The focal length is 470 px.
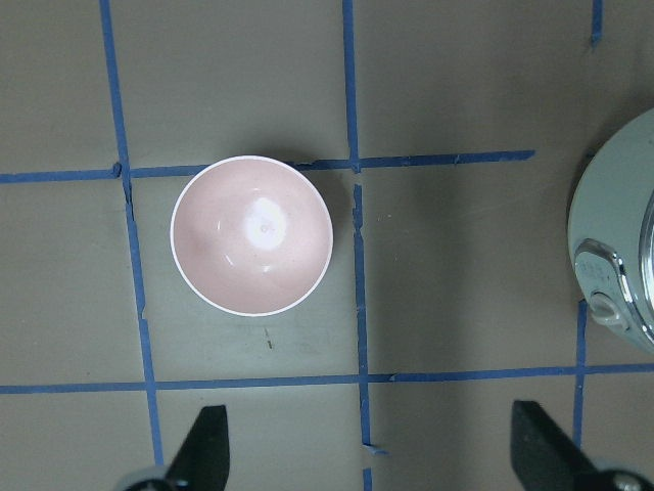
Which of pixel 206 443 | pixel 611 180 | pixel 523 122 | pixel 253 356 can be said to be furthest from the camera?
pixel 253 356

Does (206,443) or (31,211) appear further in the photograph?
(31,211)

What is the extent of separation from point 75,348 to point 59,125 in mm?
246

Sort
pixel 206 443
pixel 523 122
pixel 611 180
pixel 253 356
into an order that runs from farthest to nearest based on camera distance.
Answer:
pixel 253 356 → pixel 523 122 → pixel 611 180 → pixel 206 443

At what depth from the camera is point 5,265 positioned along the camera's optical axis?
51.8 centimetres

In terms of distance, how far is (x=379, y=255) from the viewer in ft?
1.67

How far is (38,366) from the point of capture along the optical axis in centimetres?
53.9

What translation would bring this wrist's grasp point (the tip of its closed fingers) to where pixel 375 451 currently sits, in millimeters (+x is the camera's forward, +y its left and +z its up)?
(388, -39, -182)

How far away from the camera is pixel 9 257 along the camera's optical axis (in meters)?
0.52

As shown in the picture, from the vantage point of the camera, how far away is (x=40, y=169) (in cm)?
49.9

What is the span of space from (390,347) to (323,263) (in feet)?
0.47

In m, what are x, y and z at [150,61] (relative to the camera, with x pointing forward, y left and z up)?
(0.478, 0.183, 0.185)

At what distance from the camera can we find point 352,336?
0.53m

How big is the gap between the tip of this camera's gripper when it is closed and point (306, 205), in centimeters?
33.9

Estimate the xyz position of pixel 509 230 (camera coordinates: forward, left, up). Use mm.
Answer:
(502, -189, 15)

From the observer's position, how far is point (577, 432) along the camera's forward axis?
0.54 meters

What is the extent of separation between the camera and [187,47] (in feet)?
1.56

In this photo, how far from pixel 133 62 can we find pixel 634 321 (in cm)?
52.7

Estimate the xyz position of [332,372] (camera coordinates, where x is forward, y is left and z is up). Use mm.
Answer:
(534, -1, -145)

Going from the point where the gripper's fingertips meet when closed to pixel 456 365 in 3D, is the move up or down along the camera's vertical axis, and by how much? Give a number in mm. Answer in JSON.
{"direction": "down", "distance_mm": 77}

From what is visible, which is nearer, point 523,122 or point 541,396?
point 523,122

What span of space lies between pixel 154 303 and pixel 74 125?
0.673 ft

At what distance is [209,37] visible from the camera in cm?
47.3

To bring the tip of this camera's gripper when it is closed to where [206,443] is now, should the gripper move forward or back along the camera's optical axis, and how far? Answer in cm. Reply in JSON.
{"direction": "back", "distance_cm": 3.7}

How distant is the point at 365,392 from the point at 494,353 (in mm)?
150

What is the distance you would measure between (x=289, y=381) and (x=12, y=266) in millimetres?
331

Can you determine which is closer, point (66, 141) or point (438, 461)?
point (66, 141)
